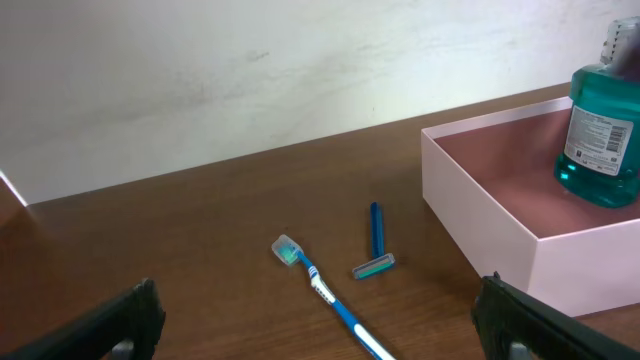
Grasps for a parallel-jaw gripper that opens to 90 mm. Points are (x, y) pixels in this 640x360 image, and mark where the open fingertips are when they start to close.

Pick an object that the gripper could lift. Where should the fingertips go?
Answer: [[372, 257], [381, 280]]

